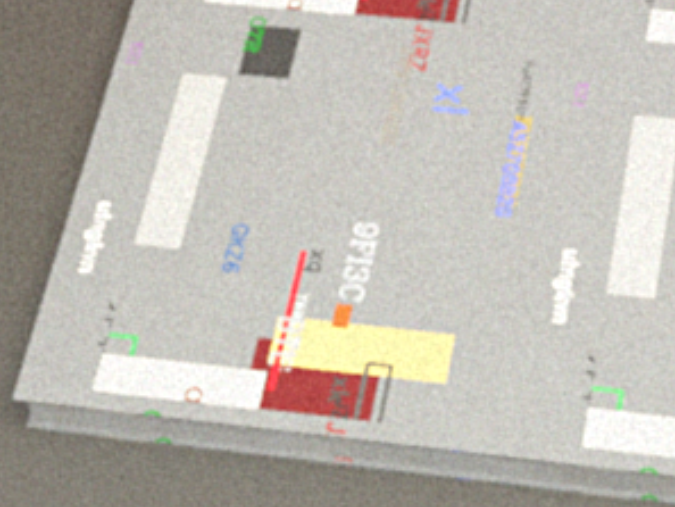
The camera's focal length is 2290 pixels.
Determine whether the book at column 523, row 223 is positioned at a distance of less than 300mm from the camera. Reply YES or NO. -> NO
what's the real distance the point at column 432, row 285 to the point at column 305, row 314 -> approx. 30mm
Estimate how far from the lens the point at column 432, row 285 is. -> approx. 531mm
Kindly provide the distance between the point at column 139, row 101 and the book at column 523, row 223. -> approx. 103mm
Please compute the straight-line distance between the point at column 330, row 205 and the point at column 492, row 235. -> approx. 40mm
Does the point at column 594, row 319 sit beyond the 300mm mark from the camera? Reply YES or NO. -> YES
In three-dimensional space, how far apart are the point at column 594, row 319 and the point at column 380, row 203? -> approx. 60mm
